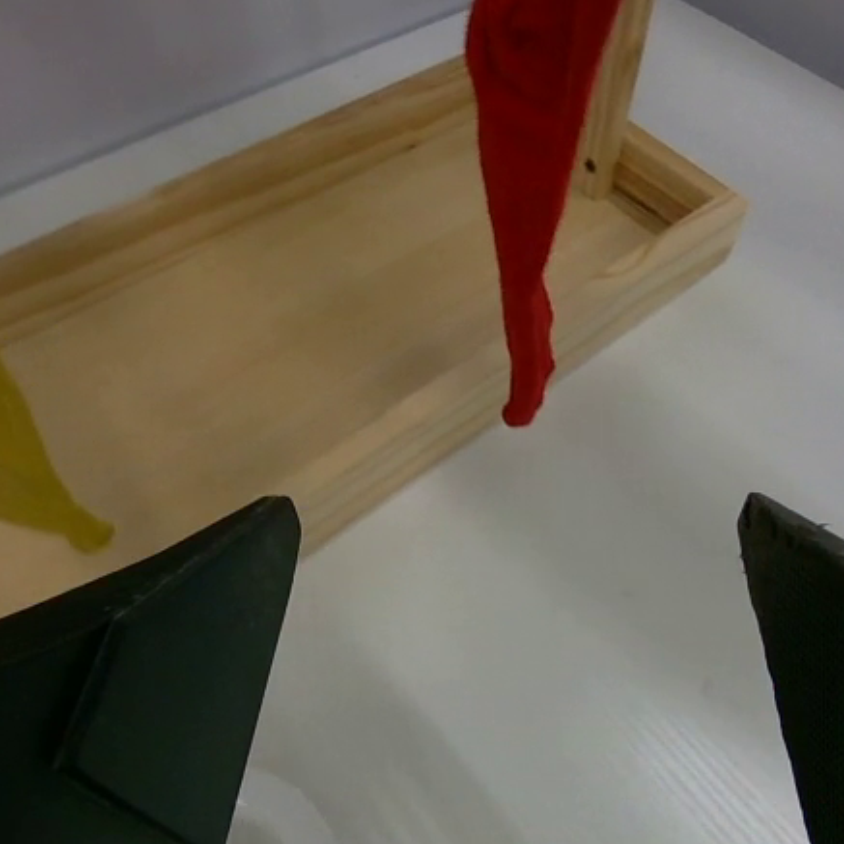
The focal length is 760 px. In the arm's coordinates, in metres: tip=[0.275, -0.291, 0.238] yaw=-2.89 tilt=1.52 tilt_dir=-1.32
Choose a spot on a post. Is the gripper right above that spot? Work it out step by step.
Post: at (620, 64)
Going straight down, the gripper lands at: (492, 772)
Error right in the image ~ 0.068 m
Error up in the image ~ 0.371 m
Image right, in the arm's axes = (cos(yaw), sin(yaw)) = (cos(-2.89), sin(-2.89)) = (-0.969, -0.249)
Image up, in the arm's axes = (-sin(yaw), cos(yaw)) = (0.249, -0.969)
Move = error right * image right + error up * image up = 0.068 * (-0.969, -0.249) + 0.371 * (0.249, -0.969) = (0.026, -0.376) m
Target = tip + move = (0.275, -0.291) + (0.026, -0.376) = (0.301, -0.667) m
Distance to move = sqrt(0.026**2 + (-0.376)**2) = 0.377 m
Lined up (within 0.02 m)? 0.377 >= 0.02, so no
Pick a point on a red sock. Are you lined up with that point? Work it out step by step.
Red sock: at (547, 6)
Going straight down, the gripper lands at: (492, 772)
Error right in the image ~ 0.007 m
Error up in the image ~ 0.107 m
Image right, in the arm's axes = (cos(yaw), sin(yaw)) = (cos(-2.89), sin(-2.89)) = (-0.969, -0.249)
Image up, in the arm's axes = (-sin(yaw), cos(yaw)) = (0.249, -0.969)
Move = error right * image right + error up * image up = 0.007 * (-0.969, -0.249) + 0.107 * (0.249, -0.969) = (0.020, -0.105) m
Target = tip + move = (0.275, -0.291) + (0.020, -0.105) = (0.295, -0.396) m
Distance to move = sqrt(0.020**2 + (-0.105)**2) = 0.107 m
Lined up (within 0.02 m)? 0.107 >= 0.02, so no
